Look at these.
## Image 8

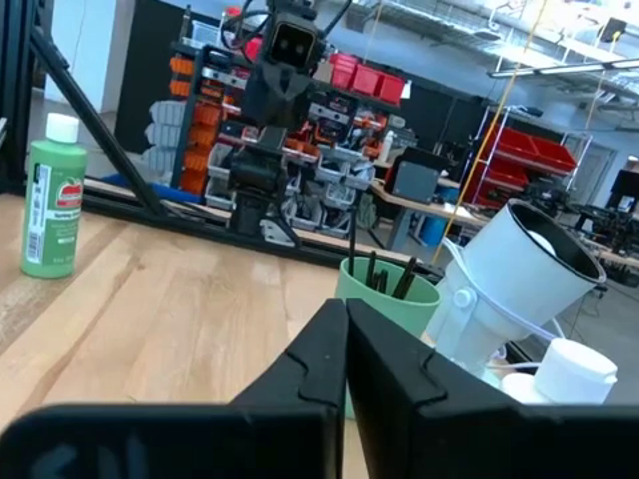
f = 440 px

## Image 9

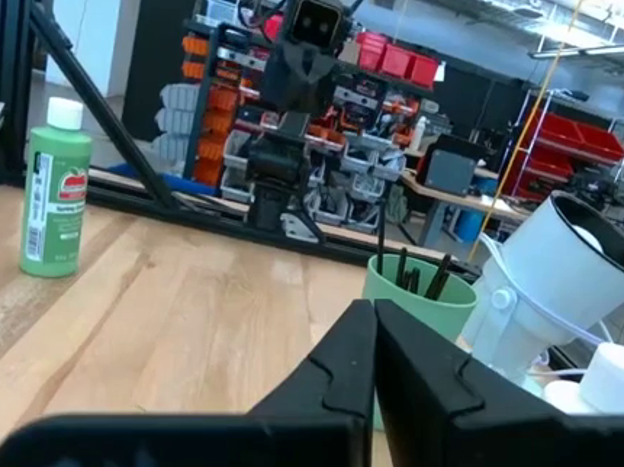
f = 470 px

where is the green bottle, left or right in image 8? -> left
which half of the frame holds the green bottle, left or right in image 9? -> left
